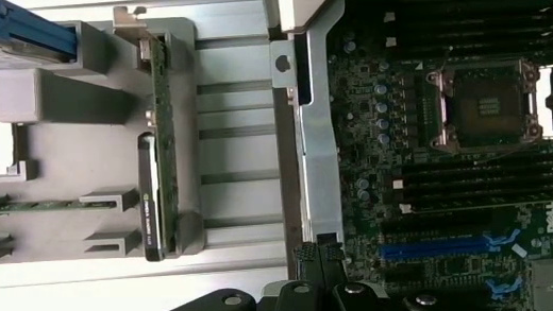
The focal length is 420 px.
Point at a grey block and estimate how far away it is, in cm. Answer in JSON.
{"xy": [28, 96], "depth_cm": 22.1}
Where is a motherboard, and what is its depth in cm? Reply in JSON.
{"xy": [484, 114], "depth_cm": 35.1}
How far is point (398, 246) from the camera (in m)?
0.35
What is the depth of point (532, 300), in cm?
35.7
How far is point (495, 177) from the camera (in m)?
0.35
